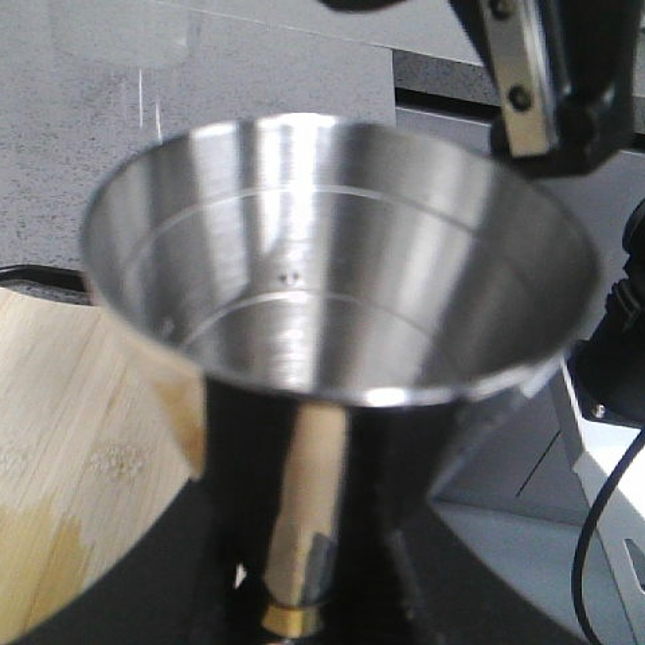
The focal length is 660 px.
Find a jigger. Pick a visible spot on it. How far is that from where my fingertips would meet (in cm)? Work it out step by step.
Where the fingertips would meet: pixel (296, 484), depth ≈ 11.6 cm
Jigger: pixel (335, 294), depth ≈ 11.7 cm
Forward = object depth - fingertip depth = 11.7 - 11.6 = 0.1 cm
Right of the fingertips ≈ 0.7 cm
Down from the fingertips ≈ -3.3 cm
Total distance = √(forward² + right² + down²) = √(0.1² + 0.7² + (-3.3)²) = 3.4 cm
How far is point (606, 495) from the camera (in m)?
0.408
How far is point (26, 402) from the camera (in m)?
0.258
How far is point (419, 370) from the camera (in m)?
0.116
